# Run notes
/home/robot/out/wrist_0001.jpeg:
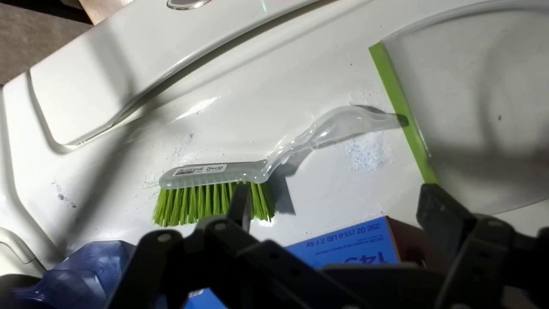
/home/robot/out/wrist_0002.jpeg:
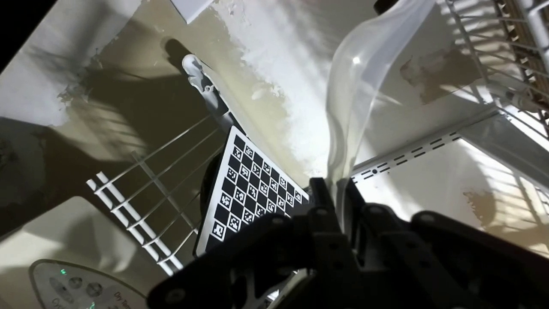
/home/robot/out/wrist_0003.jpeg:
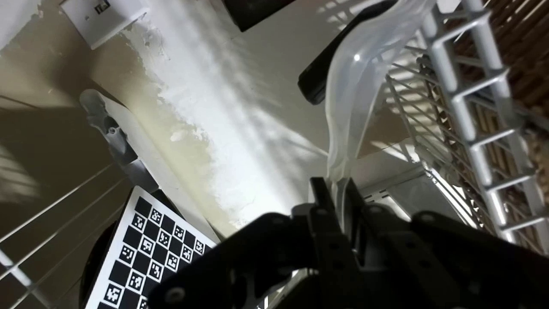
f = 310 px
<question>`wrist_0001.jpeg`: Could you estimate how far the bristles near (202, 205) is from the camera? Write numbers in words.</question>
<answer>Thirty-four centimetres.</answer>
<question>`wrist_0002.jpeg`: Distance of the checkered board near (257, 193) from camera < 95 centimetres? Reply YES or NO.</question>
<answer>YES.</answer>
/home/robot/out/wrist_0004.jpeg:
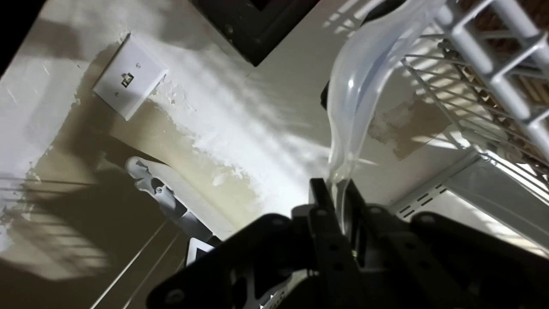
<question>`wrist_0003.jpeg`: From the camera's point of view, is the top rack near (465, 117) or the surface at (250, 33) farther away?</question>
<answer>The surface at (250, 33).</answer>
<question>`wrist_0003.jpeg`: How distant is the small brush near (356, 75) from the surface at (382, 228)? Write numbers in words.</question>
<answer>Seven centimetres.</answer>
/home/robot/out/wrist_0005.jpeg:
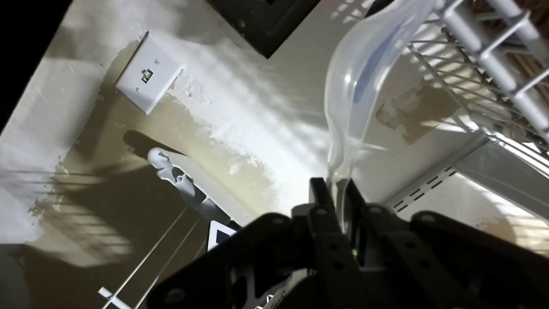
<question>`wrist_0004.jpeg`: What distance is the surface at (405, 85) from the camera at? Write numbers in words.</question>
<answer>Forty-three centimetres.</answer>
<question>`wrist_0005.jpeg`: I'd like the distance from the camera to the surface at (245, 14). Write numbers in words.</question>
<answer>Forty-five centimetres.</answer>
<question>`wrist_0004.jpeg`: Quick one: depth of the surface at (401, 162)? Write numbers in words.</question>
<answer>Forty-seven centimetres.</answer>
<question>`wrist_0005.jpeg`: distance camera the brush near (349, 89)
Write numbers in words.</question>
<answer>Fifteen centimetres.</answer>
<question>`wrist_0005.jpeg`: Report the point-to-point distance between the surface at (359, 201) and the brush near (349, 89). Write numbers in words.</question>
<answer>Five centimetres.</answer>
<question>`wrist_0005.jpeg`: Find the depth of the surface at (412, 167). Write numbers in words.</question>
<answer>Fifty centimetres.</answer>
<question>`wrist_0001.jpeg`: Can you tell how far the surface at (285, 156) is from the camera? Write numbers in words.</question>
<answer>Thirty-two centimetres.</answer>
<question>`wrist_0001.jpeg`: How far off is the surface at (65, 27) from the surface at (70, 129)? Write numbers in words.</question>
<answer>One hundred sixteen centimetres.</answer>
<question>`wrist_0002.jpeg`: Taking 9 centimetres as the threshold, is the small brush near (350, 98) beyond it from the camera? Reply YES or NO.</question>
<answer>YES.</answer>
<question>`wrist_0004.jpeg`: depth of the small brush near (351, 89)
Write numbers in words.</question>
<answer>Fifteen centimetres.</answer>
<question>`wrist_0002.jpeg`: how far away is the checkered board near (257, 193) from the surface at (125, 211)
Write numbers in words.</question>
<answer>Sixteen centimetres.</answer>
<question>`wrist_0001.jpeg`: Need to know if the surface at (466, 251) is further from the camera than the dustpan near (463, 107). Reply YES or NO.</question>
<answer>NO.</answer>
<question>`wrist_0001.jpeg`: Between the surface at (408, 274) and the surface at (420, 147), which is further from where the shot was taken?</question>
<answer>The surface at (420, 147).</answer>
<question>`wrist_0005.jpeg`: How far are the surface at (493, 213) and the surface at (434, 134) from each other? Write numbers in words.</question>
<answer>Seventeen centimetres.</answer>
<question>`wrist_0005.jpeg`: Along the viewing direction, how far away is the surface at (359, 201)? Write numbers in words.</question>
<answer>Fourteen centimetres.</answer>
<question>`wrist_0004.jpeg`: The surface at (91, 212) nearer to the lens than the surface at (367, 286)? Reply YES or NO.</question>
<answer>NO.</answer>
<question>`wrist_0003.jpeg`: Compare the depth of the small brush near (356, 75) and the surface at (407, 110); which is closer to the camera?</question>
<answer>The small brush near (356, 75).</answer>
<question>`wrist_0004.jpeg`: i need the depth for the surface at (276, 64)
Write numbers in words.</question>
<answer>Forty-four centimetres.</answer>
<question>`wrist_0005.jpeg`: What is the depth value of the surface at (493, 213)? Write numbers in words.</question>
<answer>Fifty-one centimetres.</answer>
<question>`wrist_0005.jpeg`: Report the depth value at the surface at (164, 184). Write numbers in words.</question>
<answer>Fifty-eight centimetres.</answer>
